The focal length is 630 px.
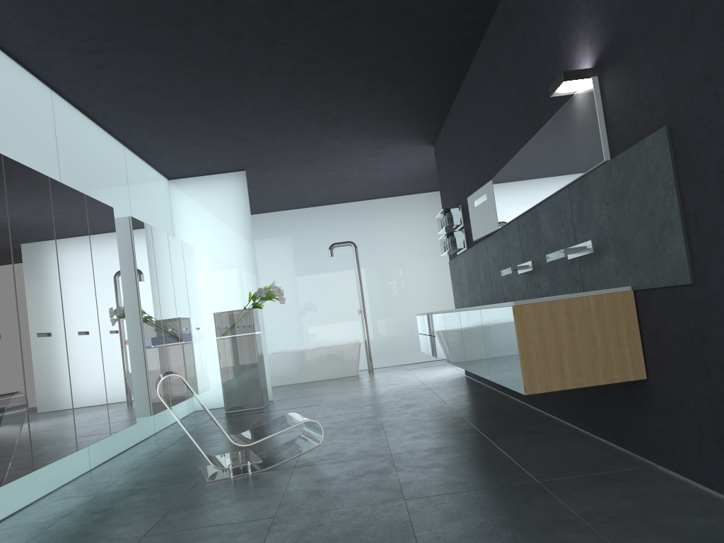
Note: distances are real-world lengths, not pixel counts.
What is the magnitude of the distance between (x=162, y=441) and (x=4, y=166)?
392 centimetres

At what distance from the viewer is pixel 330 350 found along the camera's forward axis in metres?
12.7

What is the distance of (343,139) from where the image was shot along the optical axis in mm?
9296

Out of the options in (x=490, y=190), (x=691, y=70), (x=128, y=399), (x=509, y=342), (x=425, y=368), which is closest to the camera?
(x=691, y=70)

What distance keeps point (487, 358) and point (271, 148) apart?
5.78 m

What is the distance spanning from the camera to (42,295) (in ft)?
15.4

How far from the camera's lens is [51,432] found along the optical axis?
181 inches

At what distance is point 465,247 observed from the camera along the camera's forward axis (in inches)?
339

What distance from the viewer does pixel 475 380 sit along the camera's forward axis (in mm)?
9229

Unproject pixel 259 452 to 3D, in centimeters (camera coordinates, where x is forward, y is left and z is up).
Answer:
(584, 95, -156)

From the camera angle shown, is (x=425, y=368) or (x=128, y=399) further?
(x=425, y=368)

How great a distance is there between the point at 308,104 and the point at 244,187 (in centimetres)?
294

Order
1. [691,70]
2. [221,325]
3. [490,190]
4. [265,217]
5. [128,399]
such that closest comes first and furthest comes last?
1. [691,70]
2. [128,399]
3. [490,190]
4. [221,325]
5. [265,217]

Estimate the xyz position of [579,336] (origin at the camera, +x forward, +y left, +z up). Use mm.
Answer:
(3722, -1291, -307)

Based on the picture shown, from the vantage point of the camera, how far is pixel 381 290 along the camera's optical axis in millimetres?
14016

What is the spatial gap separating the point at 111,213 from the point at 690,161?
209 inches

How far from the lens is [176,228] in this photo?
10186 mm

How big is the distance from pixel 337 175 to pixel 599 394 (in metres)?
7.83

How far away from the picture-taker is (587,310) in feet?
12.2

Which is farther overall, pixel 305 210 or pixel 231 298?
pixel 305 210

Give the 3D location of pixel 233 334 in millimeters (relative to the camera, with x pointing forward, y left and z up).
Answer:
(9309, 1906, -737)

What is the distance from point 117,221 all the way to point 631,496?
5.82m
